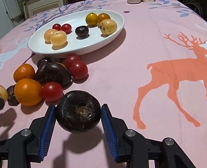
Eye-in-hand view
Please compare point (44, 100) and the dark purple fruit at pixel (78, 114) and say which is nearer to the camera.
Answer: Pretty sure it's the dark purple fruit at pixel (78, 114).
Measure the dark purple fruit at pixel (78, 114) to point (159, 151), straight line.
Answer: About 0.073 m.
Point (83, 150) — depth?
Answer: Somewhere near 0.140 m.
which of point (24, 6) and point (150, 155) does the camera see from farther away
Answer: point (24, 6)
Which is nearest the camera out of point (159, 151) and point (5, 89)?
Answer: Point (159, 151) is nearer.
